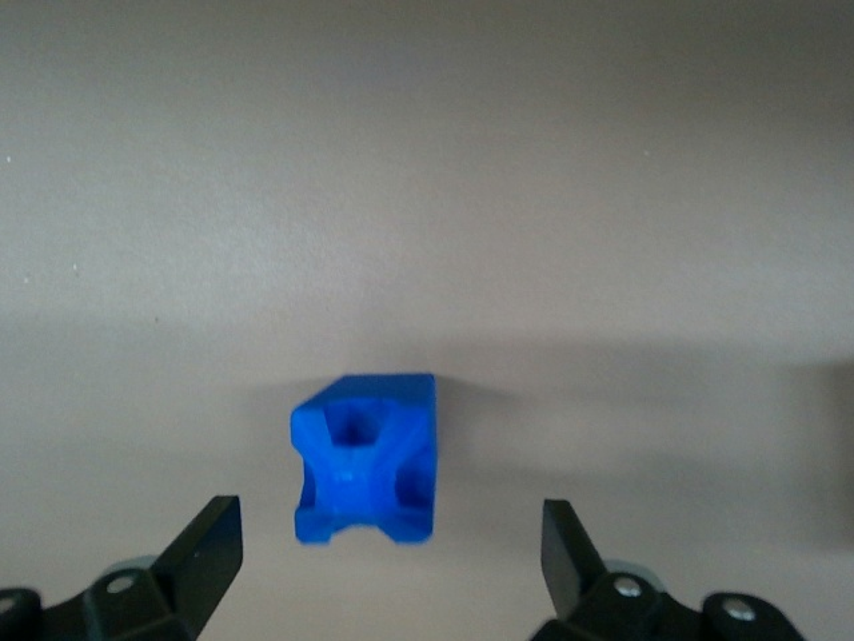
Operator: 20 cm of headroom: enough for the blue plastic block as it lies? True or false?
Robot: true
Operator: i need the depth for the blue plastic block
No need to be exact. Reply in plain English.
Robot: That's 16 cm.
